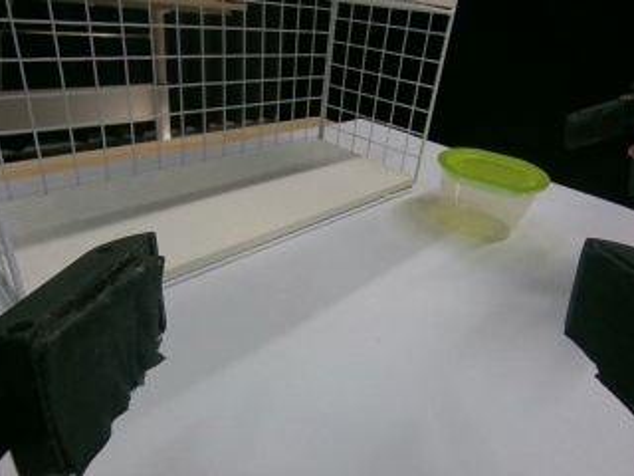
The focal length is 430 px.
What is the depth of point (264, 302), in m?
0.29
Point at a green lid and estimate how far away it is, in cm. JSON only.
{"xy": [508, 173], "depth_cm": 43.0}
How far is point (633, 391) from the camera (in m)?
0.08
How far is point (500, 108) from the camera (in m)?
0.85
